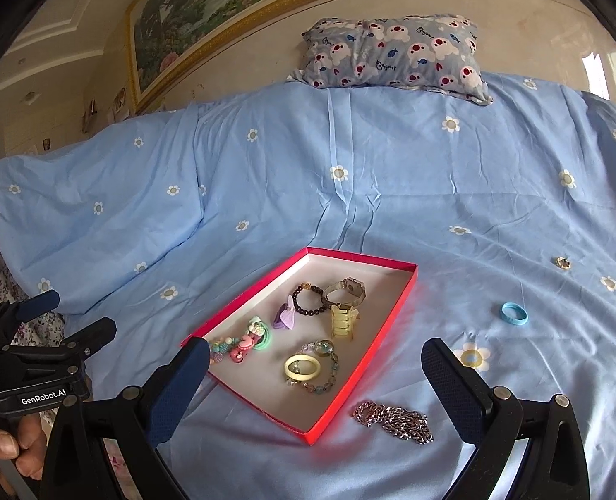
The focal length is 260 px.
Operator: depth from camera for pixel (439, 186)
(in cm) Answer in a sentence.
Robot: Seen from the camera, pixel (439, 186) lies at a depth of 52.3 centimeters.
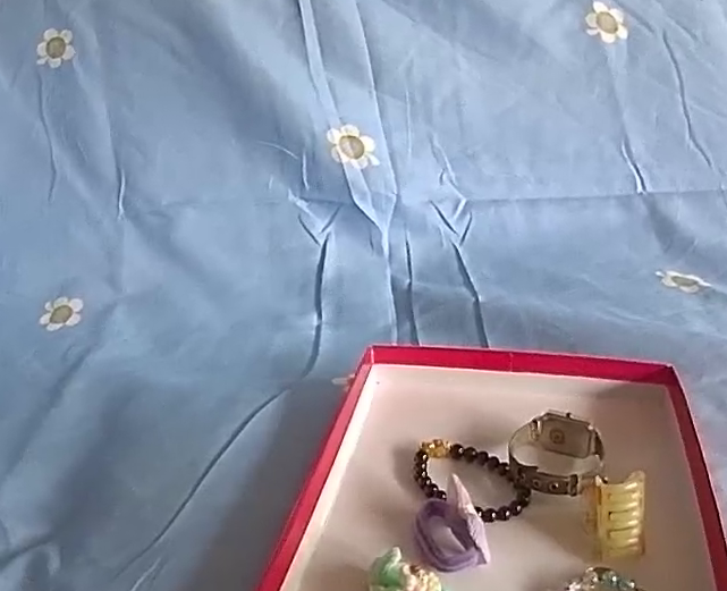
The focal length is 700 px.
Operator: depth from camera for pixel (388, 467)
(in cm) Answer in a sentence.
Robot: Seen from the camera, pixel (388, 467) lies at a depth of 39.1 centimeters.
